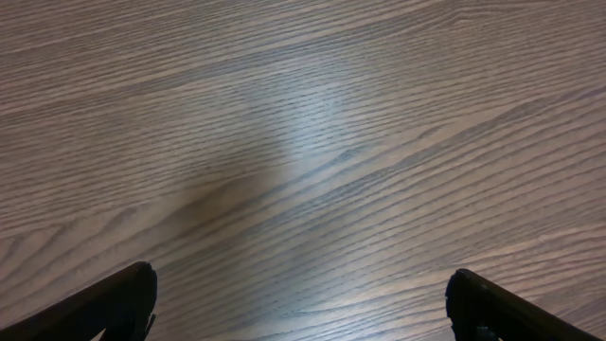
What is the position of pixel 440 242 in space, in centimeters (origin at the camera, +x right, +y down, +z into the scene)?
(11.8, 6.0, 26.5)

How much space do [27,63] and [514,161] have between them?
400mm

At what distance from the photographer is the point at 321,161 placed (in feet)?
0.826

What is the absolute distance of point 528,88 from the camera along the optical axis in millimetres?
266

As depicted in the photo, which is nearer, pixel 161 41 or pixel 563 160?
pixel 161 41

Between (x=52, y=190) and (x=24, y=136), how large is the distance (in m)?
0.045

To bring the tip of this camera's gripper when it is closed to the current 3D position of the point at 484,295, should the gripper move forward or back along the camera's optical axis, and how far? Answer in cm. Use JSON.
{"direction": "back", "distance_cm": 1.7}

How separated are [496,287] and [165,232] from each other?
0.230m

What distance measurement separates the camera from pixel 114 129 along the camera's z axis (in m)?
0.235

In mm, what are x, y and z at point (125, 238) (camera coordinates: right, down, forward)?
(-141, 52, 239)

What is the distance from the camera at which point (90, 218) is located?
236mm

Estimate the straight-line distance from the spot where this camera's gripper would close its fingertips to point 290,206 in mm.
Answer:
156

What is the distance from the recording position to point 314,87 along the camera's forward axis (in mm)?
249

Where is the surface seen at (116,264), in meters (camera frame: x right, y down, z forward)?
(-0.148, 0.073, 0.240)

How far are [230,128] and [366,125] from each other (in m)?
0.111

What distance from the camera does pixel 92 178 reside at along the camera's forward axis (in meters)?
0.235

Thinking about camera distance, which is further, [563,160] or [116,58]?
[563,160]

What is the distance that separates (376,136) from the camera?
0.255 m

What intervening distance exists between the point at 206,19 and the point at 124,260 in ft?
0.654

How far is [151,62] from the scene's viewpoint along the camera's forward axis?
23.5 centimetres

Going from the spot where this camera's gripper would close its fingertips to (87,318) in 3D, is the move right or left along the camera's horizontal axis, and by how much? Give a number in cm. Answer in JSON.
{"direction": "left", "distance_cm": 4.6}

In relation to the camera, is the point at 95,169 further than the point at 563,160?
No

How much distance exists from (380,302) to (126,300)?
228 millimetres

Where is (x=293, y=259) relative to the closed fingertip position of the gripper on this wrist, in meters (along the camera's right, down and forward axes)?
(-0.009, 0.038, 0.158)

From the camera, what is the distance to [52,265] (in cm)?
23.5
